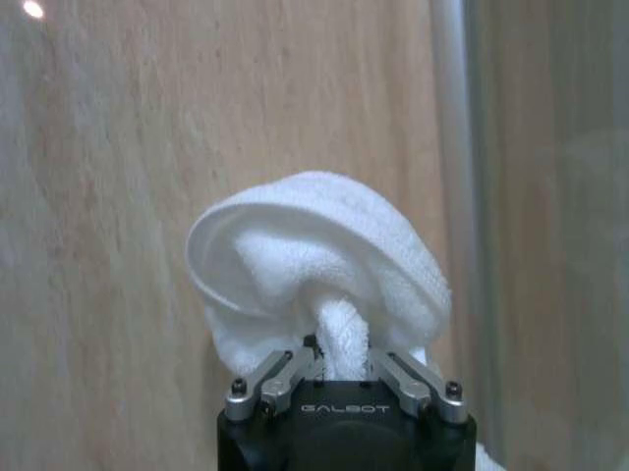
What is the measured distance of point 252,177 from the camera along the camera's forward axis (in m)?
0.274

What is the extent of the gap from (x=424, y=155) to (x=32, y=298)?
37.7 centimetres

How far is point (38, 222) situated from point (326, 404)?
0.664 ft

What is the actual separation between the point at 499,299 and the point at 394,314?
1.020 ft

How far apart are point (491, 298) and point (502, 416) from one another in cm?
11.3

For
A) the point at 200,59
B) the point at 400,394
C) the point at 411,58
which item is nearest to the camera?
the point at 400,394

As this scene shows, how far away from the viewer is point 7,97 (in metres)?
0.192

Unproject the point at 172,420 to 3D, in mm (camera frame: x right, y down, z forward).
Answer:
(-111, 104, 242)

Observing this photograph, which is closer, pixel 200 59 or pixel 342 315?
pixel 342 315

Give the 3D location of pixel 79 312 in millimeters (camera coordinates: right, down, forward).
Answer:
(-159, 37, 211)

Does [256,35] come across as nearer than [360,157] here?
Yes

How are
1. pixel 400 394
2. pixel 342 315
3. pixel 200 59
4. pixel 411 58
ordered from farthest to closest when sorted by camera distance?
pixel 411 58, pixel 200 59, pixel 342 315, pixel 400 394

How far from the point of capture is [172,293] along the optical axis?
241 millimetres

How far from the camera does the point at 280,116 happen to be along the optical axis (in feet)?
0.943

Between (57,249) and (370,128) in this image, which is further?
(370,128)

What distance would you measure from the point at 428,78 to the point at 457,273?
0.193m

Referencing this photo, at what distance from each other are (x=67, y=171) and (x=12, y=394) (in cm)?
10.8

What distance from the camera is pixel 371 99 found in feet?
1.133

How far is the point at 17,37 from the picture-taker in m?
0.194

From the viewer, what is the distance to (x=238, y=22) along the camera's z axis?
0.874 feet

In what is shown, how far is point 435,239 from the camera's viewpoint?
1.314 feet

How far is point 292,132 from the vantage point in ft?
0.965

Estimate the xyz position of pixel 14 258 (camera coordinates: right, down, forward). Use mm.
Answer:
(-186, 9, 194)
